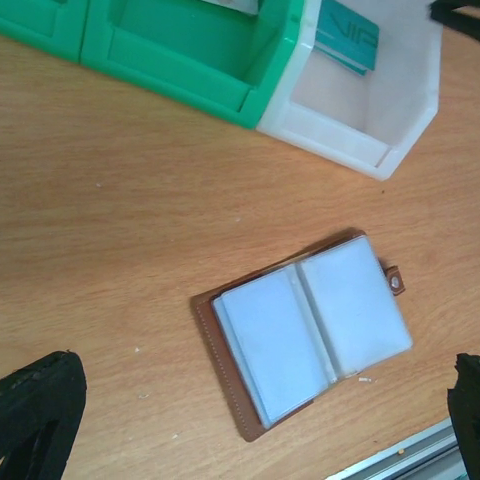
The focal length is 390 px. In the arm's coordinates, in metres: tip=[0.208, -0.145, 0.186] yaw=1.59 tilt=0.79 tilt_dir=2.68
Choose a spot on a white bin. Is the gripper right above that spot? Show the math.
White bin: pixel (348, 135)
Going straight down, the gripper lands at: (149, 344)
Offset right in the picture ~ 0.126 m
Offset up in the picture ~ 0.155 m
Picture right, in the arm's axes = (cos(yaw), sin(yaw)) = (cos(1.59), sin(1.59)) = (-0.019, 1.000)
Picture up, in the arm's axes = (-sin(yaw), cos(yaw)) = (-1.000, -0.019)
Move = offset right * picture right + offset up * picture up = 0.126 * (-0.019, 1.000) + 0.155 * (-1.000, -0.019) = (-0.157, 0.123) m
New position = tip + move = (0.208, -0.145) + (-0.157, 0.123) = (0.051, -0.022) m
Length of the move = sqrt((-0.157)**2 + 0.123**2) = 0.199 m
Lined up (within 0.02 m)? 0.199 >= 0.02, so no
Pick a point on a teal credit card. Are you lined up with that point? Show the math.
Teal credit card: pixel (345, 35)
Going straight down, the gripper lands at: (149, 344)
Offset right in the picture ~ 0.149 m
Offset up in the picture ~ 0.275 m
Picture right, in the arm's axes = (cos(yaw), sin(yaw)) = (cos(1.59), sin(1.59)) = (-0.019, 1.000)
Picture up, in the arm's axes = (-sin(yaw), cos(yaw)) = (-1.000, -0.019)
Move = offset right * picture right + offset up * picture up = 0.149 * (-0.019, 1.000) + 0.275 * (-1.000, -0.019) = (-0.278, 0.144) m
New position = tip + move = (0.208, -0.145) + (-0.278, 0.144) = (-0.070, -0.001) m
Length of the move = sqrt((-0.278)**2 + 0.144**2) = 0.313 m
Lined up (within 0.02 m)? 0.313 >= 0.02, so no
